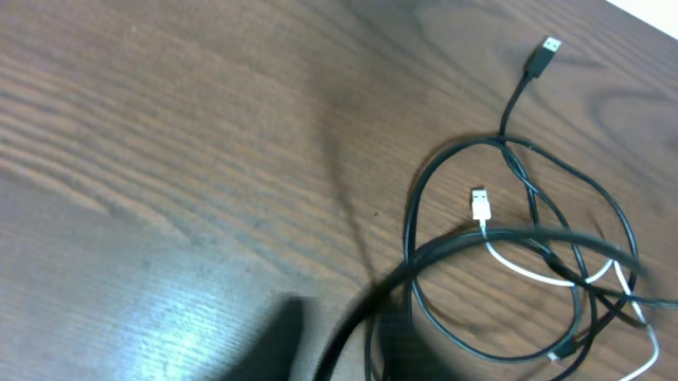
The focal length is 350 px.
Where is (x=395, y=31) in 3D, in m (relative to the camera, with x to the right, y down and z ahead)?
(0.046, -0.137, 0.295)

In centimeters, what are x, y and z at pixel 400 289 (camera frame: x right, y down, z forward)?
(4.9, 8.2, 28.6)

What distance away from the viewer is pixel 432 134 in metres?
0.30

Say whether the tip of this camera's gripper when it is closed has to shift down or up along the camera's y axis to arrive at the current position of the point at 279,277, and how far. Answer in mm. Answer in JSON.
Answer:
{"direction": "down", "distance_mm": 34}

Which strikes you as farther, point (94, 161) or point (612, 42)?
point (612, 42)

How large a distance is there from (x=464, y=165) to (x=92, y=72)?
0.990 feet

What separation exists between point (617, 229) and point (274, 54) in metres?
0.35

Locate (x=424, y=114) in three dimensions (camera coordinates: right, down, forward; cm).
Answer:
(7.1, -6.6, 29.6)

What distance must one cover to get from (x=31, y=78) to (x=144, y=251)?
0.15 m

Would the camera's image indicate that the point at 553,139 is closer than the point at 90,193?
No

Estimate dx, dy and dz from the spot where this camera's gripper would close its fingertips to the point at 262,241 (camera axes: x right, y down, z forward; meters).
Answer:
(-0.061, 0.006, 0.171)

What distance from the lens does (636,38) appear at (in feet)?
1.12

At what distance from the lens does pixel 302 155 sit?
27.5 centimetres

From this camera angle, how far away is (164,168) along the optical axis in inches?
10.08

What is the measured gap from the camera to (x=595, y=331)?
0.32 m

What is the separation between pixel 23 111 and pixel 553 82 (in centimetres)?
43.4

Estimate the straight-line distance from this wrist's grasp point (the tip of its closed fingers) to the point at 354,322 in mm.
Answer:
196

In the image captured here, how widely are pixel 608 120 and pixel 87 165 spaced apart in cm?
45.5

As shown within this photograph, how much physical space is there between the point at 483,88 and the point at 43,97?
13.67 inches

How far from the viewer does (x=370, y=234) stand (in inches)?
11.13

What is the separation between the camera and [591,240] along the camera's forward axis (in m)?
0.32

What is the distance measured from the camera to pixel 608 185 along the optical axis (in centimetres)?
32.8

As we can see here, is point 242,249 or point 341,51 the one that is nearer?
point 242,249

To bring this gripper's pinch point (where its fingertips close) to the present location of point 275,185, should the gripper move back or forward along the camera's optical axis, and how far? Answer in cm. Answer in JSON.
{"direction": "forward", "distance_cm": 17.5}

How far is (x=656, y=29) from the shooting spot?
1.138 feet
